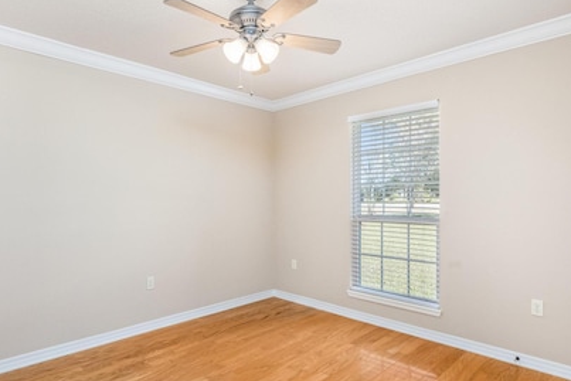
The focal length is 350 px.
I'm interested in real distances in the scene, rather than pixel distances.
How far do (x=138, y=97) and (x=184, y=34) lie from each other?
0.98m

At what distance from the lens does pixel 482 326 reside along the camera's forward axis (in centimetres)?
293

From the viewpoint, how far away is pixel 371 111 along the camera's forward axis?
145 inches

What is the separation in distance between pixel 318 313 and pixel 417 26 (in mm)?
2956

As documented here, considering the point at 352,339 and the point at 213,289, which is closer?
the point at 352,339

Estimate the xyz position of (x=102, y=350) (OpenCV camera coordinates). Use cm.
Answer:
(-158, 138, 291)

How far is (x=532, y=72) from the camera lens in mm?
2754

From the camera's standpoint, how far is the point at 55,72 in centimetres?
284

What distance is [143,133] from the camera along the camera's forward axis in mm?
3395

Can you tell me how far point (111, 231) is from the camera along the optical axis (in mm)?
3147

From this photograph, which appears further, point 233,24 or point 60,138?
point 60,138

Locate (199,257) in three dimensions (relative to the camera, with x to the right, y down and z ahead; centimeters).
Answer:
(-97, 74, 381)

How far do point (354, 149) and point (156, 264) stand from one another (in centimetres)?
241

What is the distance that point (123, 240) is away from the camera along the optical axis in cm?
322

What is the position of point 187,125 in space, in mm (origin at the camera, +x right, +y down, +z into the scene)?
(-1070, -701, 3757)

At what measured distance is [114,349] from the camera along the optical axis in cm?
294

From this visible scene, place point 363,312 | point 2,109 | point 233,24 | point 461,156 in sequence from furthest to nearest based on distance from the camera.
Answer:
1. point 363,312
2. point 461,156
3. point 2,109
4. point 233,24

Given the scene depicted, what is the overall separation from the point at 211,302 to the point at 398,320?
1.99m

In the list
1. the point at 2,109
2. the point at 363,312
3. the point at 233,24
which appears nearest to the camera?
the point at 233,24

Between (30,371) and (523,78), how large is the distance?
4.37 metres

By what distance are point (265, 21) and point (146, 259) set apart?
251cm

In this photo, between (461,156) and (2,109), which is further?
(461,156)

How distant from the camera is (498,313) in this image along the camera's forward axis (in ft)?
9.36
